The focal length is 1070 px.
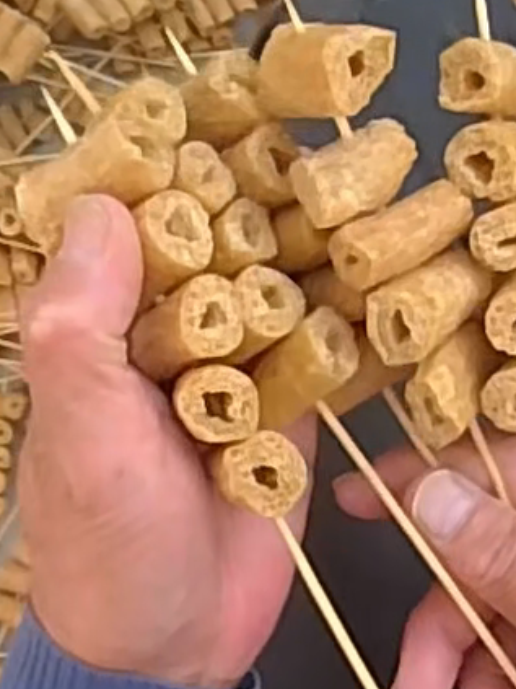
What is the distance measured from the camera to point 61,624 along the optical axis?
0.838ft

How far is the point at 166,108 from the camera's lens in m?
0.266

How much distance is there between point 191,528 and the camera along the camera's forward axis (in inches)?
10.00

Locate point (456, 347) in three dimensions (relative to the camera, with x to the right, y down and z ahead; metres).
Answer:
(0.050, 0.001, 0.265)

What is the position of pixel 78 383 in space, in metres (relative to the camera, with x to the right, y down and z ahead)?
(-0.039, 0.009, 0.241)

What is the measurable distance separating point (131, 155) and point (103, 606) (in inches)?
4.06

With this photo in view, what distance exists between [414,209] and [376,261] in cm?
1.9

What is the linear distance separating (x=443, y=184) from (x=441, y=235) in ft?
0.044

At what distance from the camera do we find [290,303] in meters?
0.265

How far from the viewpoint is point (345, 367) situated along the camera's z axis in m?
0.263

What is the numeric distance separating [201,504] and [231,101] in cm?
9.8

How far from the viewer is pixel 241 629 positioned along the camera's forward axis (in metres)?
0.284

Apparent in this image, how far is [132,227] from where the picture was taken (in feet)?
0.807

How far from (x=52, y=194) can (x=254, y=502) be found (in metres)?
0.086

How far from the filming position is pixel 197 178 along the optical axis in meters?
0.261

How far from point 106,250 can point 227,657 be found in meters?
0.113

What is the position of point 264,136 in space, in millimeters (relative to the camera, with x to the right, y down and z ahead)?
(2, -51, 264)

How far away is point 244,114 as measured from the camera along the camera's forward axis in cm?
26.6
